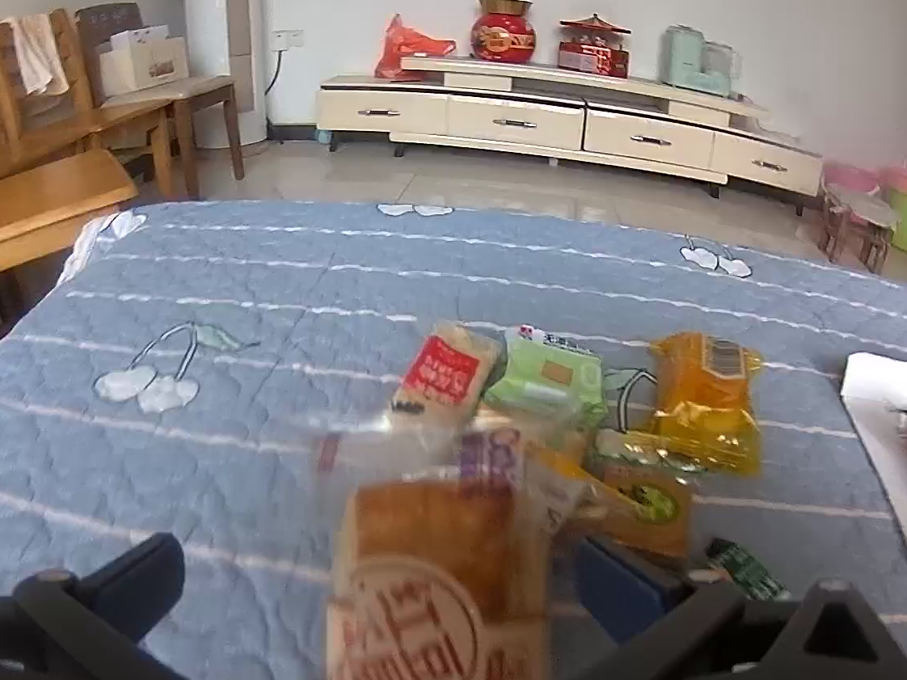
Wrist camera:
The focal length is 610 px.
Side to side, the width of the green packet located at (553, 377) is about 5 cm.
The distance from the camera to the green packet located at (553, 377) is 29 cm.
